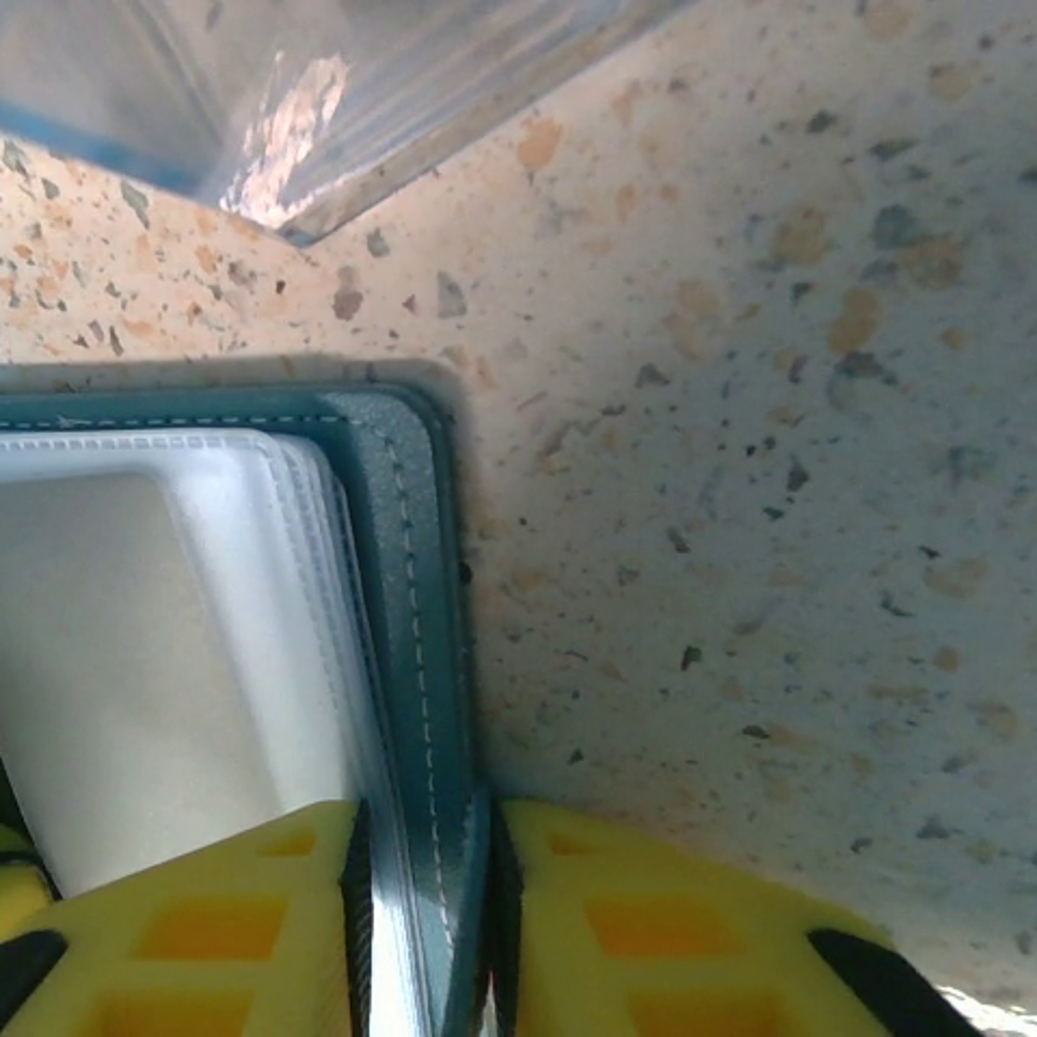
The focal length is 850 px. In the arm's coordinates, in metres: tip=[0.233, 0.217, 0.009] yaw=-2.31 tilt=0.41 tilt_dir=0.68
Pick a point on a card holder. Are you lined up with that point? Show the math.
Card holder: at (415, 541)
Going straight down, the gripper lands at: (430, 841)
Gap right in the picture ~ -0.001 m
Gap up in the picture ~ 0.037 m
Picture right, in the arm's axes = (cos(yaw), sin(yaw)) = (cos(-2.31), sin(-2.31)) = (-0.674, -0.739)
Picture up, in the arm's axes = (-sin(yaw), cos(yaw)) = (0.739, -0.674)
Move = gap right * picture right + gap up * picture up = -0.001 * (-0.674, -0.739) + 0.037 * (0.739, -0.674) = (0.028, -0.024) m
Goal = tip + move = (0.233, 0.217) + (0.028, -0.024) = (0.261, 0.193) m
Distance to move = sqrt(0.028**2 + (-0.024)**2) = 0.037 m
Lined up (within 0.02 m)? 0.037 >= 0.02, so no
